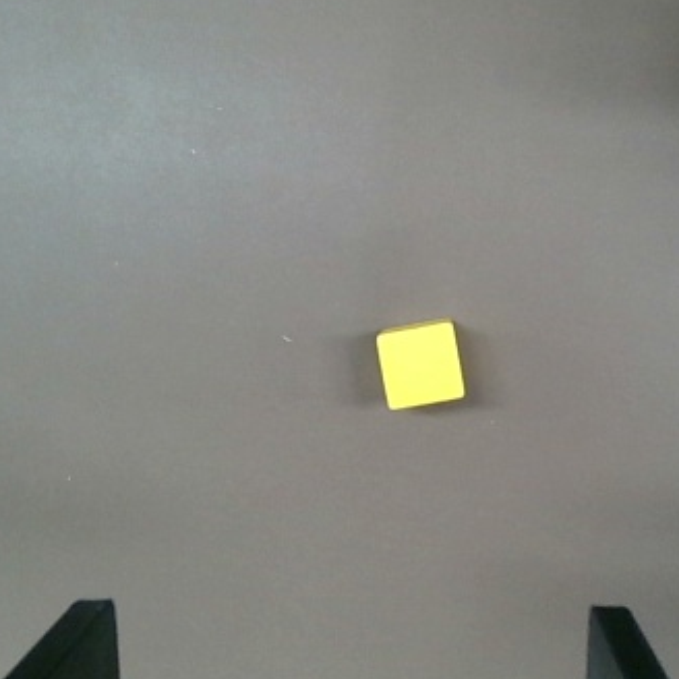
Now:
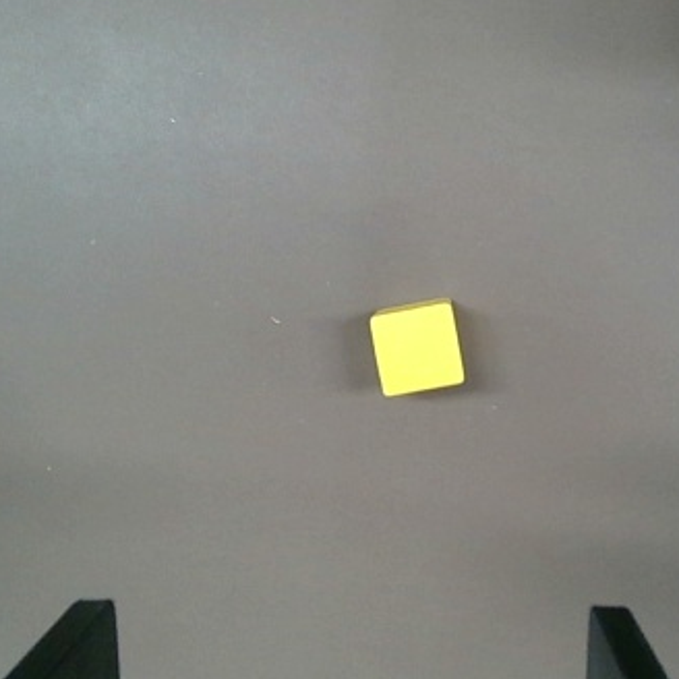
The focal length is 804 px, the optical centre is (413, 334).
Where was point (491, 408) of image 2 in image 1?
[490, 423]
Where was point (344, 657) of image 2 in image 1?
[348, 661]
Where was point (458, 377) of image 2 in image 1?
[459, 393]
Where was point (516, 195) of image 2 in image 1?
[513, 223]
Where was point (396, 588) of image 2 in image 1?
[398, 595]
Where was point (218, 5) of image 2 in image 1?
[237, 45]
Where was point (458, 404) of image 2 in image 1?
[459, 419]
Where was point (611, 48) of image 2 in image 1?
[601, 88]
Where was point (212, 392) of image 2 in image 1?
[226, 406]
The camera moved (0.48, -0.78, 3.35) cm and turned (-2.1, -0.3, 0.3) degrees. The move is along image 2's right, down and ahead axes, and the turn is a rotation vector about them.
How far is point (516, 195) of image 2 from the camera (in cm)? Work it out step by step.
Same point in image 1: (513, 223)
Lens distortion: small
With the camera's turn undone = (513, 223) rotated by (2.1, 0.3, -0.3) degrees = (517, 192)
Disparity in y = 192 - 195 = -3 px, too small to triangulate
Depth by eye: about 51.2 cm
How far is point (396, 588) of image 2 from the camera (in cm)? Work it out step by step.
Same point in image 1: (398, 595)
Lens distortion: small
With the camera's turn undone = (398, 595) rotated by (2.1, 0.3, -0.3) degrees = (404, 563)
Disparity in y = 563 - 588 = -25 px
Pixels from centre = 563 - 334 = 229 px
Depth = (focal length * move down - pixels from centre * move ahead) / disparity = (804 * (-0.78) - 229 * 3.35) / (-25) = (-627.12 - 767.15) / (-25) = -1394.27 / (-25) = 55.8 cm
